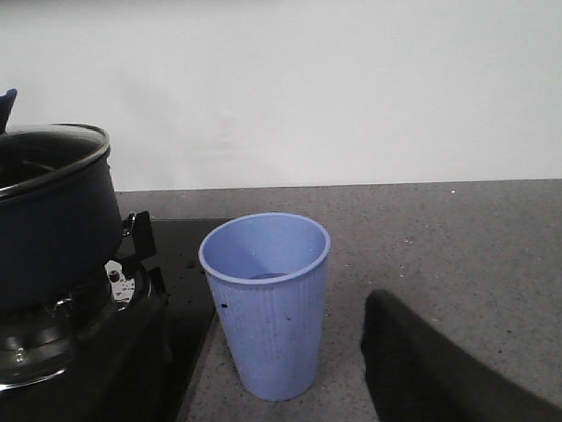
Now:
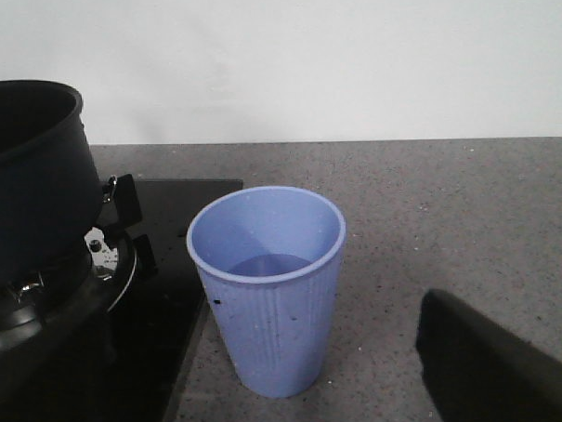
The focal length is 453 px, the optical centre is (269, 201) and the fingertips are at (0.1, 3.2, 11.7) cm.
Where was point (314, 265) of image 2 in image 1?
[304, 269]
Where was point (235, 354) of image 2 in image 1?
[239, 357]
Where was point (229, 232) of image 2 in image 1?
[234, 252]
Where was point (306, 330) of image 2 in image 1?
[299, 331]
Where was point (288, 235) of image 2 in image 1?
[284, 254]
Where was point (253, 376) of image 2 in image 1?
[255, 379]
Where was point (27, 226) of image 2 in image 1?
[64, 248]
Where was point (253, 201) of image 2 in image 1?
[254, 225]
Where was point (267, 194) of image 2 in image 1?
[266, 219]
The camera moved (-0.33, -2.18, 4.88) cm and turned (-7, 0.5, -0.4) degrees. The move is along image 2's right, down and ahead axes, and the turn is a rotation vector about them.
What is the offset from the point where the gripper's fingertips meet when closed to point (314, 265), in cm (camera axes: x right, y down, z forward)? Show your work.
Match in image 1: (304, 269)
Lens distortion: small
Corrected for the turn = (304, 269) rotated by (7, -0.5, 0.4) degrees = (299, 213)
Shift in y = 213 - 265 = -52 px
Pixels from centre = 213 - 201 = 12 px
Depth = (focal length × move down - pixels from centre × move ahead) / shift = (453 × (-2.18) - 12 × 4.88) / (-52) = (-987.54 - 58.56) / (-52) = -1046.1 / (-52) = 20.1 cm
Right of the camera = (x - centre x) × depth / focal length = (314 - 269) × 20.1 / 453 = 2.0 cm
Down from the camera = (y - centre y) × depth / focal length = (265 - 201) × 20.1 / 453 = 2.8 cm
From the fingertips = (right, down, depth) - fingertips = (2.0, 2.8, 20.1) - (0.1, 3.2, 11.7) = (1.9, -0.4, 8.4) cm
If I closed now, would that point be between the fingertips? no
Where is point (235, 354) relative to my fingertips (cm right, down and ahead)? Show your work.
Match in image 1: (239, 357)
Lens distortion: small
Corrected for the turn = (239, 357) rotated by (7, -0.5, 0.4) degrees = (235, 297)
Shift in y = 297 - 354 = -57 px
Pixels from centre = 297 - 201 = 96 px
Depth = (focal length × move down - pixels from centre × move ahead) / shift = (453 × (-2.18) - 96 × 4.88) / (-57) = (-987.54 - 468.48) / (-57) = -1456.02 / (-57) = 25.5 cm
Right of the camera = (x - centre x) × depth / focal length = (235 - 269) × 25.5 / 453 = -1.9 cm
Down from the camera = (y - centre y) × depth / focal length = (354 - 201) × 25.5 / 453 = 8.6 cm
From the fingertips = (right, down, depth) - fingertips = (-1.9, 8.6, 25.5) - (0.1, 3.2, 11.7) = (-2.0, 5.4, 13.8) cm
If I closed now, would that point be between the fingertips? no
